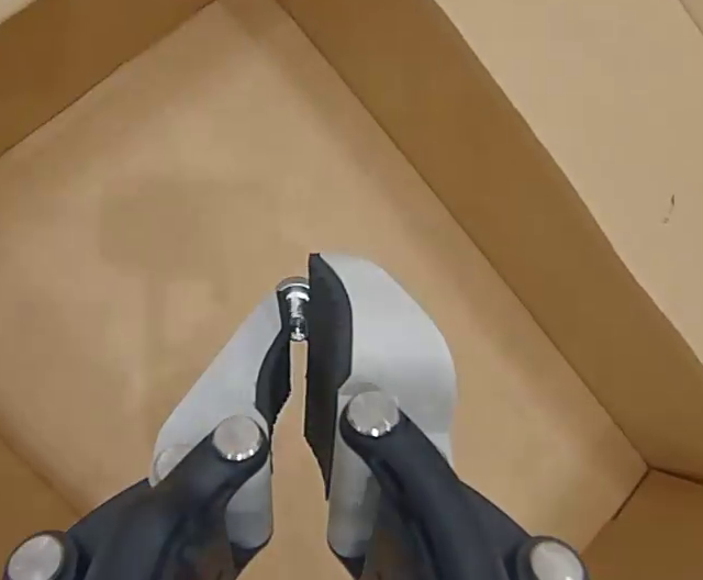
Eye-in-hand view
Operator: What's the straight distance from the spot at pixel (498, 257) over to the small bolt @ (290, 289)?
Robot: Around 0.158 metres
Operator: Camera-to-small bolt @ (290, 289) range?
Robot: Around 0.120 metres
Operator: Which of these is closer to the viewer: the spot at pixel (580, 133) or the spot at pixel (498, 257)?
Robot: The spot at pixel (580, 133)
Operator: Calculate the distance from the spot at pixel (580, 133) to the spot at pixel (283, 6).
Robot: Around 0.142 metres
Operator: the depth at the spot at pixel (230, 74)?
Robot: Around 0.223 metres
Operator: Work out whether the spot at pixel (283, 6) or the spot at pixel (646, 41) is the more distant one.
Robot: The spot at pixel (646, 41)
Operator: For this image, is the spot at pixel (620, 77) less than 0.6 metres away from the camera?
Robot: Yep
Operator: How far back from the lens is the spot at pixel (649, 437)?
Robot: Around 0.267 metres
